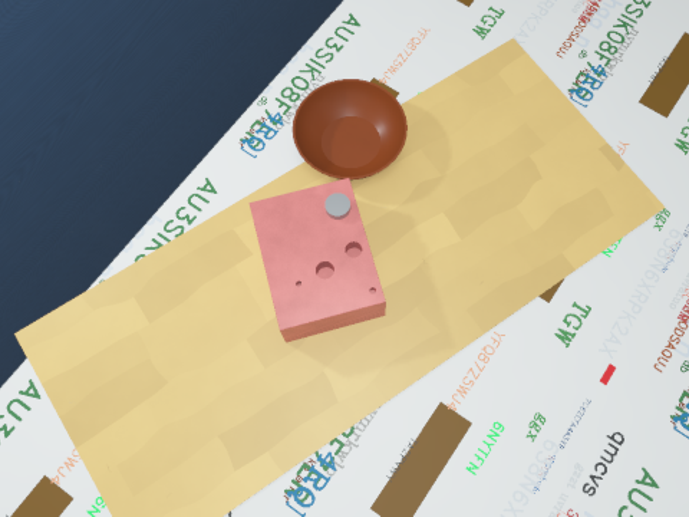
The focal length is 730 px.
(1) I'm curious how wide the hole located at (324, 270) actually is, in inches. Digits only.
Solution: 0.8
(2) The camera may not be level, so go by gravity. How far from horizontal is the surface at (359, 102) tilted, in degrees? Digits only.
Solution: 44
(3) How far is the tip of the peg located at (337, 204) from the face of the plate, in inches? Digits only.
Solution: 0.4
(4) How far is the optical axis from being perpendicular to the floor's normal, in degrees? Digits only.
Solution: 69
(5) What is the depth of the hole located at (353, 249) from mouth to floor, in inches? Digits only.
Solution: 0.7
